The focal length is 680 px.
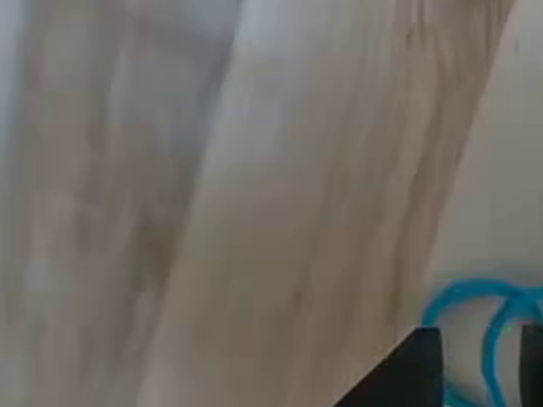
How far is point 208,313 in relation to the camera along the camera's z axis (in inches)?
5.18

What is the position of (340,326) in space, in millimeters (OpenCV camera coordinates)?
(13, 23, 127)

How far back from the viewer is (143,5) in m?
0.126

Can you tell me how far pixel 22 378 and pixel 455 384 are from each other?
8.2 centimetres

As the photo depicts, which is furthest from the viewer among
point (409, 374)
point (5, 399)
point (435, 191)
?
point (5, 399)

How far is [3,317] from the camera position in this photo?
13.9 cm

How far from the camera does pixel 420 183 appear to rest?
0.121 meters

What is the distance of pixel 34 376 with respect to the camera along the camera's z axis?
13.9cm

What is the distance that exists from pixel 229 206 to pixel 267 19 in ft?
0.110

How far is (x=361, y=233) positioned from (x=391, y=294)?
0.013 m

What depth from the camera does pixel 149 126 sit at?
129 mm

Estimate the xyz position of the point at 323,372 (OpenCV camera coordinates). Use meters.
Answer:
(0.010, 0.032, 0.129)

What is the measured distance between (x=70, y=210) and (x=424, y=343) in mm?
71

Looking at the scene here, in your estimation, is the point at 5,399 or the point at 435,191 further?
the point at 5,399

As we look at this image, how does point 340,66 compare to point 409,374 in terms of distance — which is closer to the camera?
point 409,374

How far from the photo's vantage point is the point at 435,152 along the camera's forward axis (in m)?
0.120

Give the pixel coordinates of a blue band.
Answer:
(531, 303)

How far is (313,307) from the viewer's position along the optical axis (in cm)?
12.8
